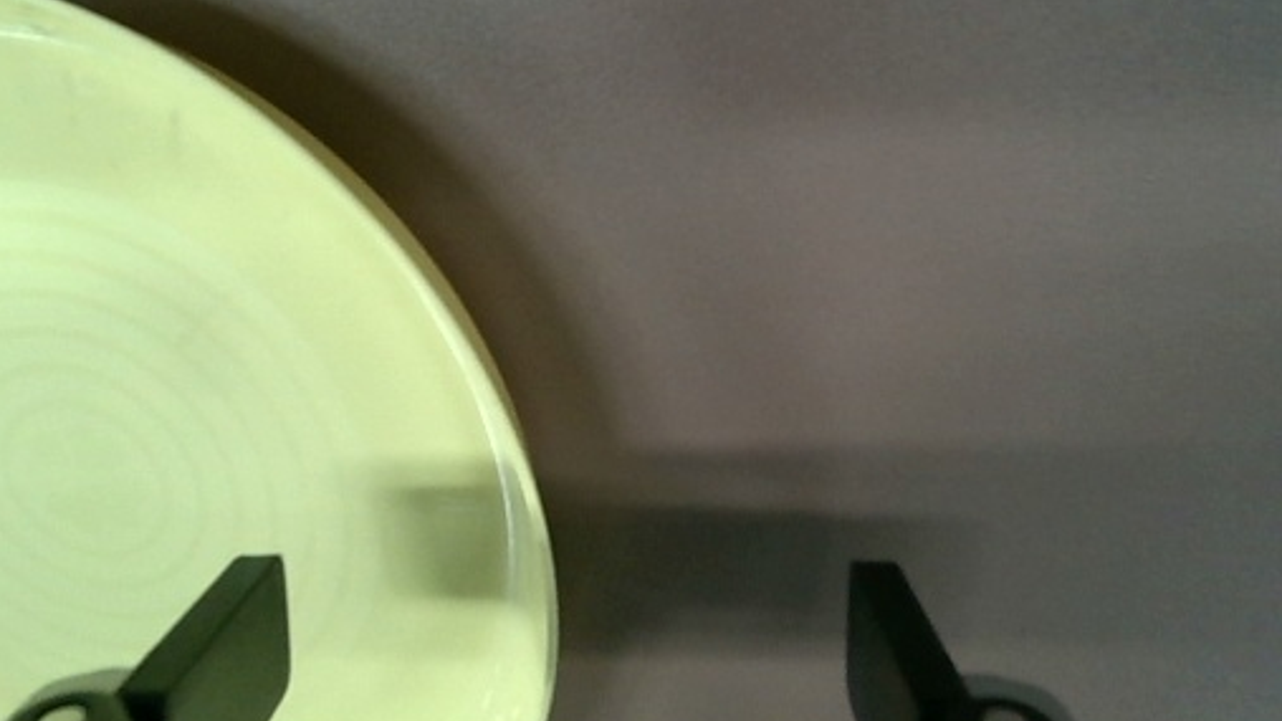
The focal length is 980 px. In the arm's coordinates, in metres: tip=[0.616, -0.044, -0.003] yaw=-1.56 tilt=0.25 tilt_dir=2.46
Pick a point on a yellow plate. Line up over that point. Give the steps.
Yellow plate: pixel (140, 347)
Spot straight below the gripper: (579, 587)
Offset right in the picture ≈ -0.071 m
Offset up in the picture ≈ 0.041 m
Picture right, in the arm's axes = (cos(yaw), sin(yaw)) = (cos(-1.56), sin(-1.56)) = (0.011, -1.000)
Picture up, in the arm's axes = (-sin(yaw), cos(yaw)) = (1.000, 0.011)
Move = offset right × picture right + offset up × picture up = -0.071 × (0.011, -1.000) + 0.041 × (1.000, 0.011) = (0.040, 0.071) m
Goal = tip + move = (0.616, -0.044) + (0.040, 0.071) = (0.656, 0.027) m
Distance to move = √(0.040² + 0.071²) = 0.081 m
Lined up already (within 0.02 m)? 0.081 ≥ 0.02, so no
